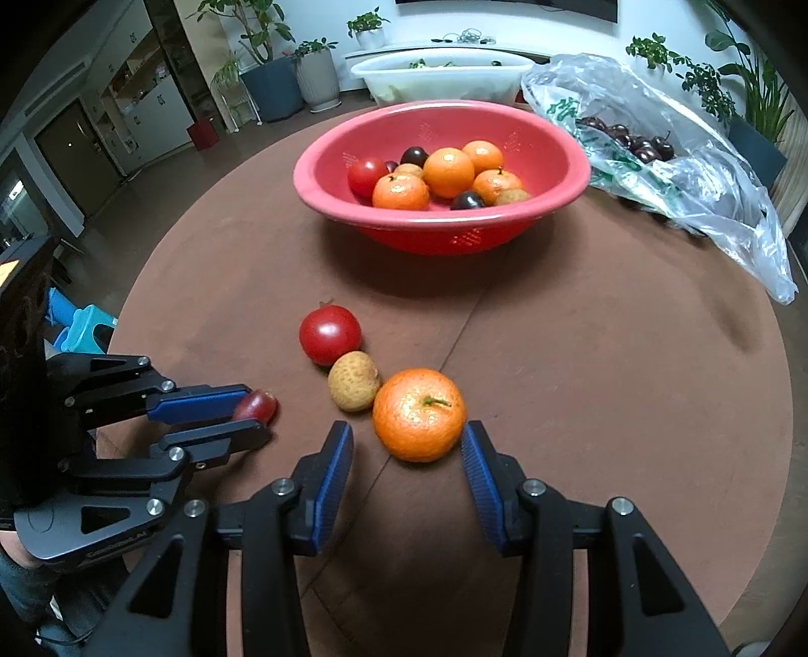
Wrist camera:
In the real world, how wide is the pale rough-skinned lychee? 0.024 m
Judging by the image, how wide do you think the orange is? 0.038 m
Tell me the distance from the viewpoint to the orange. 0.116 m
Ranking the red tomato and the red basket by distance from the camera, which comes out farther? the red basket
depth from camera for the pale rough-skinned lychee 0.132 m
